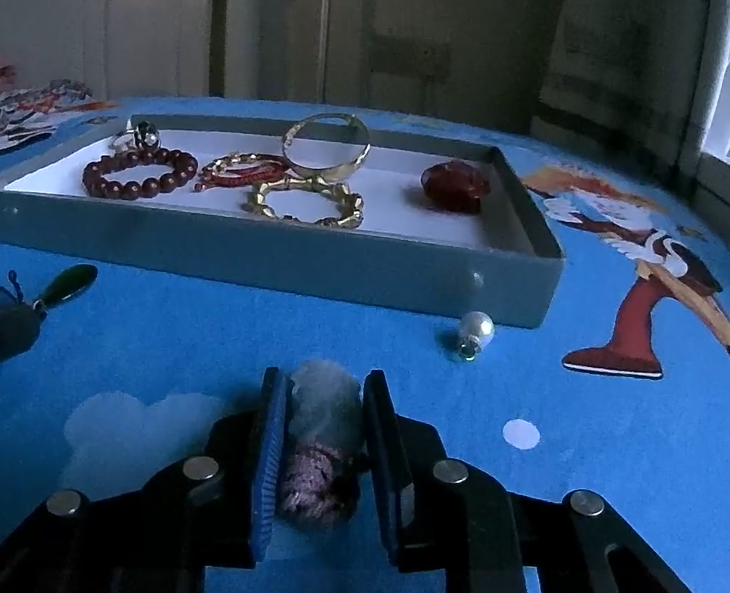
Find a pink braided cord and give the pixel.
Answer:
(322, 437)

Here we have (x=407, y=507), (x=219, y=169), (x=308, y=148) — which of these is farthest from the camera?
(x=308, y=148)

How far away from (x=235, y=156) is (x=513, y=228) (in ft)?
0.64

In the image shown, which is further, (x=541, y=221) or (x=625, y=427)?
(x=541, y=221)

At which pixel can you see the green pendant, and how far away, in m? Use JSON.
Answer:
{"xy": [69, 283], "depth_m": 0.161}

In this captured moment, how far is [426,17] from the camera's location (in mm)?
844

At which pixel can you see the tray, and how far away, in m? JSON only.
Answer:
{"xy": [275, 278], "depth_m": 0.177}

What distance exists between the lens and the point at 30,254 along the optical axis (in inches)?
7.12

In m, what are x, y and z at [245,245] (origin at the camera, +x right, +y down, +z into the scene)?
(-0.046, -0.020, 0.169)

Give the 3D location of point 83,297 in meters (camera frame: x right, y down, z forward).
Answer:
(-0.117, 0.002, 0.161)

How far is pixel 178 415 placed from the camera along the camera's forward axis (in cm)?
12.2

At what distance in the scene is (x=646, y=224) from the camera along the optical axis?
0.32 metres

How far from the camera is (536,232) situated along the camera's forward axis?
20.0cm

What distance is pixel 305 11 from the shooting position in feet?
2.83

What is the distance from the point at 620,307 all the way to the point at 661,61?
21.77 inches

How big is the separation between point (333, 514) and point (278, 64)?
41.05 inches

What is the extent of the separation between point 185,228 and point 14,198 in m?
0.10

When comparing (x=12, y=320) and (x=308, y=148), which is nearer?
(x=12, y=320)

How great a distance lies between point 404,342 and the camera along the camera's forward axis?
0.538ft

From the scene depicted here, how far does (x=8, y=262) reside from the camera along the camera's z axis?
17.2cm
